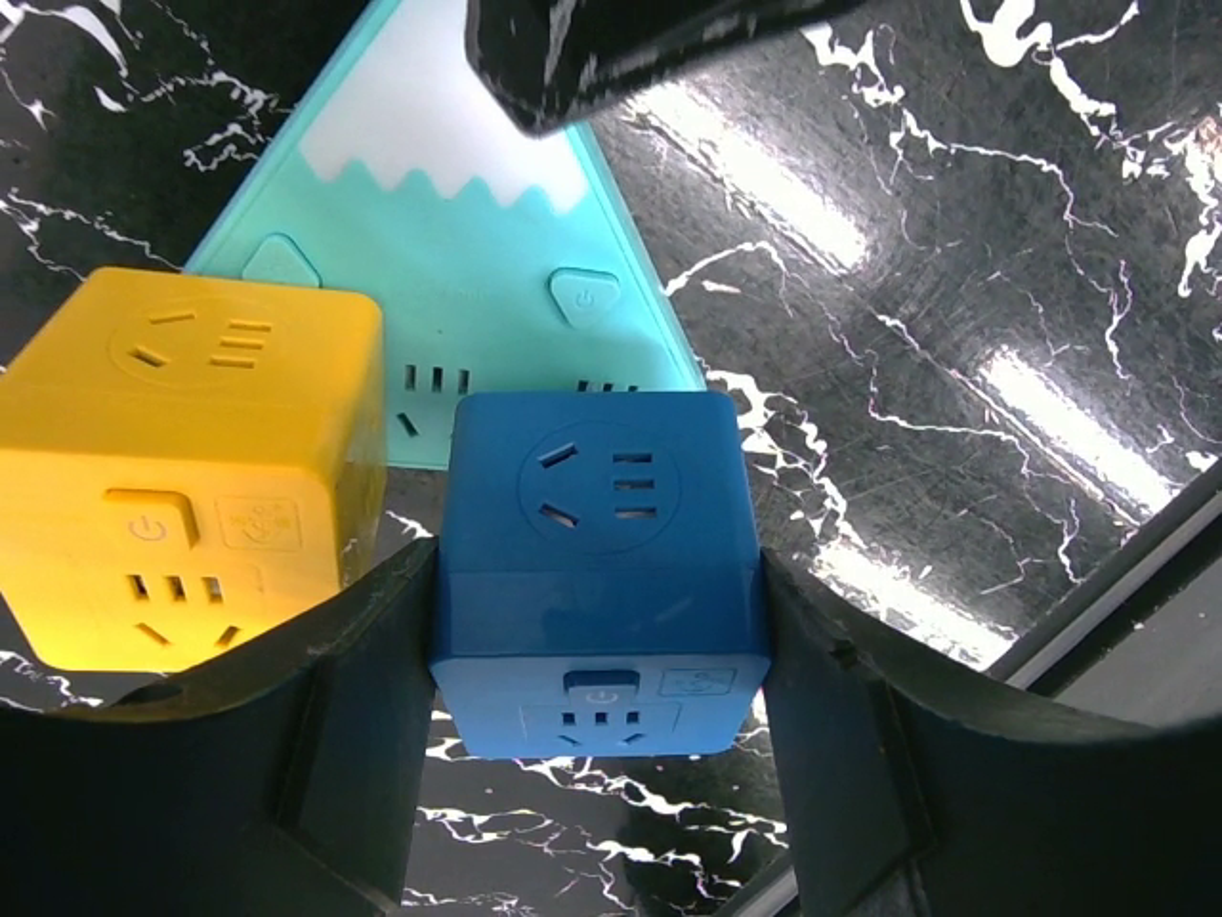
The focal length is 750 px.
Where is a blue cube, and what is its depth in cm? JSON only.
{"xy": [592, 554], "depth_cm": 13.1}
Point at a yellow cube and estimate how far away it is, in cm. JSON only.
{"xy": [182, 480], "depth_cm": 11.8}
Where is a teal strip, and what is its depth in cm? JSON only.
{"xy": [480, 230], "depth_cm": 15.8}
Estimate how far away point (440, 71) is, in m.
0.138
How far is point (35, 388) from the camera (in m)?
0.121
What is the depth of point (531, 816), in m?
0.314
